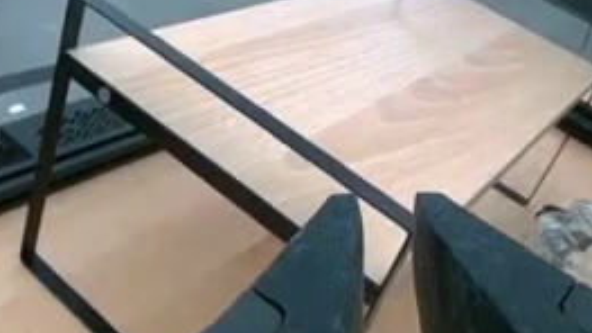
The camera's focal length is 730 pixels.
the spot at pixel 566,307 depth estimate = 0.07 meters.
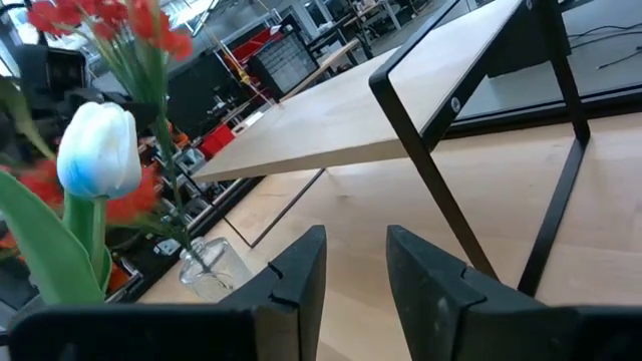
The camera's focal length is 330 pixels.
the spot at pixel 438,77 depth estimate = 0.20 meters.
